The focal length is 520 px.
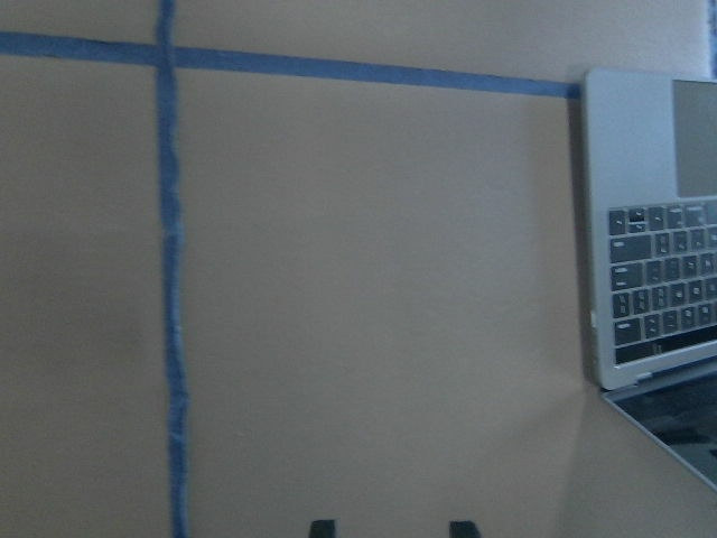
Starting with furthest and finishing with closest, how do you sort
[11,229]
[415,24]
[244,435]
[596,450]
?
1. [596,450]
2. [415,24]
3. [244,435]
4. [11,229]

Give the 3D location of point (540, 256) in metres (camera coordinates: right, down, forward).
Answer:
(0.116, -0.010, 0.333)

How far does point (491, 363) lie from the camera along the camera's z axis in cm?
31.8

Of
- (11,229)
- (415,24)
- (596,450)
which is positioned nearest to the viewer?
(11,229)

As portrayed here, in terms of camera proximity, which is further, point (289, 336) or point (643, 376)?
point (643, 376)

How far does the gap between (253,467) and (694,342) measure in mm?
323

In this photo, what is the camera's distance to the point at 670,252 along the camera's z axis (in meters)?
0.37

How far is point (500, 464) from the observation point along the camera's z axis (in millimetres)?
321

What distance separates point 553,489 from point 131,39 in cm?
35.2

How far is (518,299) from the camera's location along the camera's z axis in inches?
12.83

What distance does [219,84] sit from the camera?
252 millimetres

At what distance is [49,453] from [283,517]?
11.4cm

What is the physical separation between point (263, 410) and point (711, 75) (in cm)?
41.2

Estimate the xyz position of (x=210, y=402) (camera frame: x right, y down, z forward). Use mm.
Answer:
(-72, 63, 252)

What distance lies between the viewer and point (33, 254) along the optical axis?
8.71 inches

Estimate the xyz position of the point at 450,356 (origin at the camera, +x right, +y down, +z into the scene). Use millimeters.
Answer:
(54, 50, 307)

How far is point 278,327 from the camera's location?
0.27 meters

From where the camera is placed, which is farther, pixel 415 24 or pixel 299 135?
pixel 415 24

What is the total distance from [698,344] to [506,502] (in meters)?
0.19

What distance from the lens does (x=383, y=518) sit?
29.0 centimetres

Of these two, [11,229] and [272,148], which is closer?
[11,229]

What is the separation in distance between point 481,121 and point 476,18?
0.06 meters

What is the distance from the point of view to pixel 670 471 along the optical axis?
384mm
